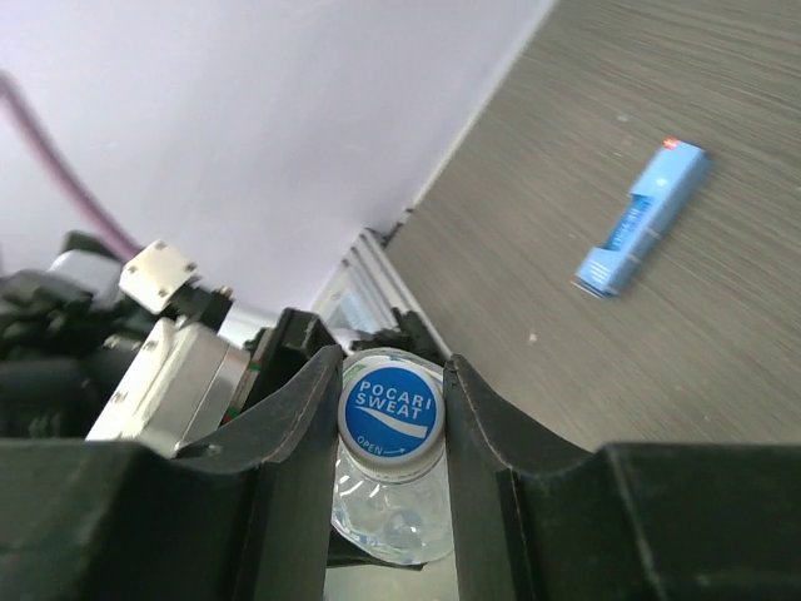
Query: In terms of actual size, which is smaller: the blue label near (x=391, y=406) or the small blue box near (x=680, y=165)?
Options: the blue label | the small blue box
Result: the blue label
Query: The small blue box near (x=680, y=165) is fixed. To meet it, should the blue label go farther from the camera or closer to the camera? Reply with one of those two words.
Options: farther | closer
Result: farther
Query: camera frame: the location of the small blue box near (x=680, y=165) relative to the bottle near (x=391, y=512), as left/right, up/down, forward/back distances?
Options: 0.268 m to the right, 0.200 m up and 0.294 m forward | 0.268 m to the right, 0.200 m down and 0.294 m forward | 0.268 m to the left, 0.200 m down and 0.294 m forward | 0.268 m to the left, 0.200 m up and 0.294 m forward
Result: 0.268 m to the right, 0.200 m up and 0.294 m forward
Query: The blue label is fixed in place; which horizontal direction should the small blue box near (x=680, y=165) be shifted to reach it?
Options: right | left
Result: left
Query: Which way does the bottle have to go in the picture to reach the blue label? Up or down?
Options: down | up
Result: up
